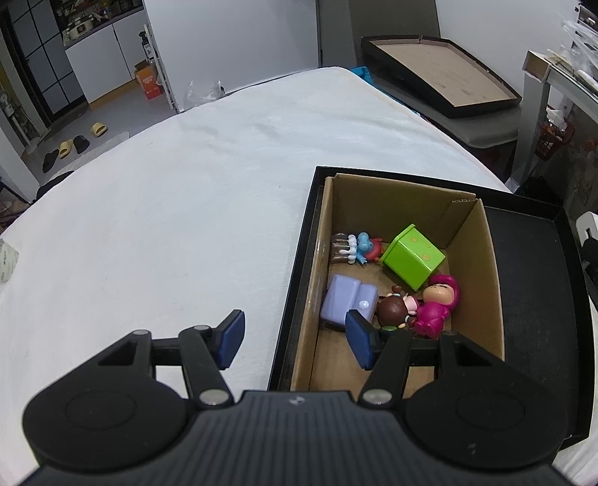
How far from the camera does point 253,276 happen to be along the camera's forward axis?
0.967ft

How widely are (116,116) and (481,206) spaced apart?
7.020 ft

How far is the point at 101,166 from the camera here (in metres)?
0.457

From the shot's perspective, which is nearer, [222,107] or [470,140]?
[470,140]

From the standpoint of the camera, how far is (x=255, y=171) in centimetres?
38.8

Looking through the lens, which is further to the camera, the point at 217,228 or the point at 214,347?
the point at 217,228

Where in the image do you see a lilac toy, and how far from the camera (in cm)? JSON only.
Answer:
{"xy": [348, 301], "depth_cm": 22.4}

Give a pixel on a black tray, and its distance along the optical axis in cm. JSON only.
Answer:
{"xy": [531, 284], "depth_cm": 25.0}

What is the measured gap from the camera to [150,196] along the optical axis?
38.5 cm

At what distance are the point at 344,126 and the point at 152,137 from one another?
37.8 cm

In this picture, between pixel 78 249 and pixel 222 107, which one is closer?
pixel 78 249

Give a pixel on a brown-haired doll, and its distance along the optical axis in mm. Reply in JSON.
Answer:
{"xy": [396, 310], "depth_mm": 229}

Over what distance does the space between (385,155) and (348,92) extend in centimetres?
21.1

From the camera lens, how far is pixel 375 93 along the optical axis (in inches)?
19.04

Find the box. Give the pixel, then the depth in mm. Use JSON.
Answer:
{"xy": [482, 284], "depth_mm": 189}

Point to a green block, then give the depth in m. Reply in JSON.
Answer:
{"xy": [413, 258], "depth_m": 0.230}

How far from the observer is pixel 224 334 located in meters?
0.106

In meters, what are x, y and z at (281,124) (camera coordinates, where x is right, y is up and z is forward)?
(-0.025, 0.218, 0.450)

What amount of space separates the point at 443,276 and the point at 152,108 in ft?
6.197

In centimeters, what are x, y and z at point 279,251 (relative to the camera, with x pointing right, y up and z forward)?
(-1.9, -0.1, 31.0)

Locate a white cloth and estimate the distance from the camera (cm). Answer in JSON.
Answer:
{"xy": [179, 209], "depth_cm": 36.2}

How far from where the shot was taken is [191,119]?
498 mm

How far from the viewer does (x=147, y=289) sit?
0.972 feet
